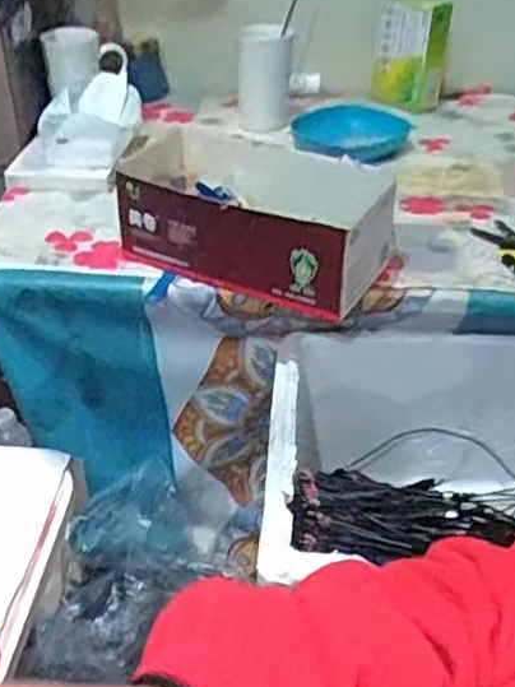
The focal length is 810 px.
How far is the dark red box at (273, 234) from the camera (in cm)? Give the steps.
Edges: (115, 188), (391, 253)
Physical size: about 28.4 cm
Size in pixels = sqrt((391 - 115)^2 + (253 - 188)^2) = 284 px
Distance from the camera = focal length * physical size / size in pixels = 810 * 28.4 / 284 = 81.0 cm
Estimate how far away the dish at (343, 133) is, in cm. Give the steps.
Edges: (293, 119), (408, 144)
Physical size: about 15.6 cm
Size in pixels = sqrt((408 - 293)^2 + (144 - 119)^2) = 118 px
Distance from the camera = focal length * physical size / size in pixels = 810 * 15.6 / 118 = 107.1 cm
